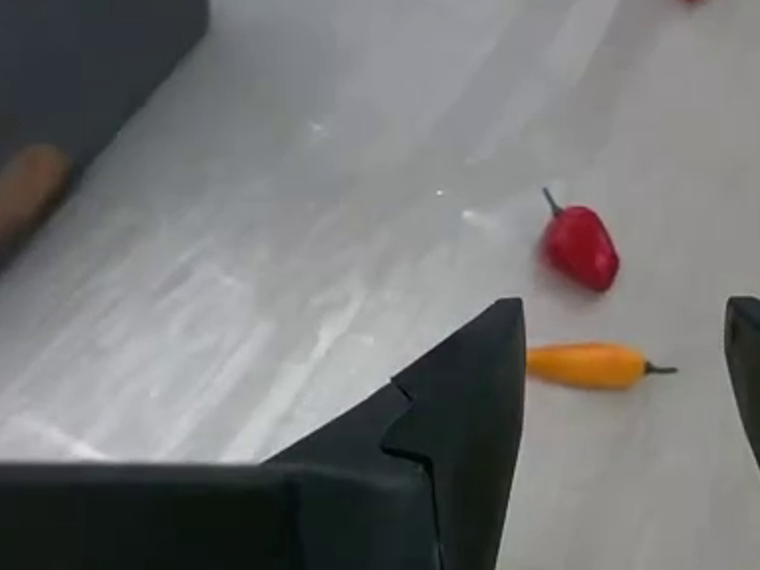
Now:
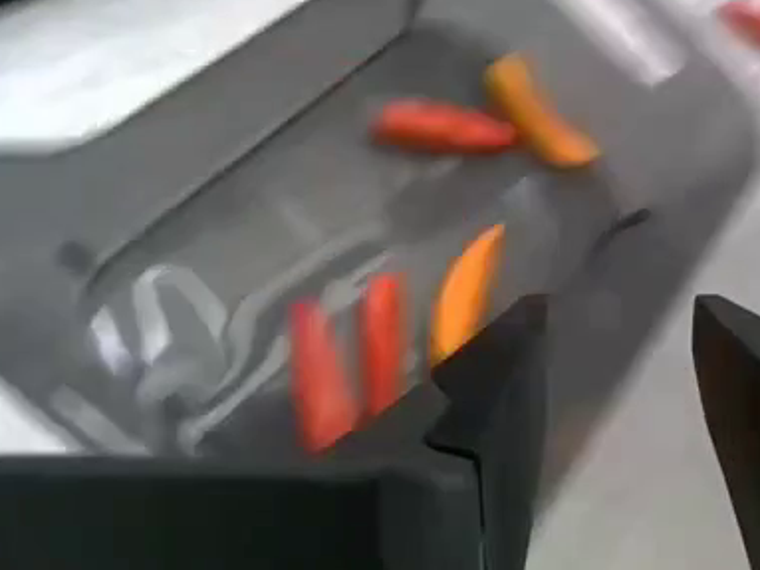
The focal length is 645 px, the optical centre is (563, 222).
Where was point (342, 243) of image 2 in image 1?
out of view
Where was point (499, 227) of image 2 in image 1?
hidden
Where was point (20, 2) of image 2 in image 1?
out of view
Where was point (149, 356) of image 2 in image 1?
out of view
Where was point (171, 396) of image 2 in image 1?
out of view
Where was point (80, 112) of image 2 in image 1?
out of view
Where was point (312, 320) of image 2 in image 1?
out of view
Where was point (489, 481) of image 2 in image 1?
on the gripper
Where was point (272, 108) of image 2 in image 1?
out of view
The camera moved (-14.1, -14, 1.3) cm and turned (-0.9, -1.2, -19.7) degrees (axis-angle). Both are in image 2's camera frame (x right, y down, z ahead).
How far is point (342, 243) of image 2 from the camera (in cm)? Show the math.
In image 1: out of view, so can't triangulate
Depth ~ 22.5 cm
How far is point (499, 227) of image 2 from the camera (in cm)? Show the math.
In image 1: hidden, so can't triangulate
Depth ~ 25.2 cm
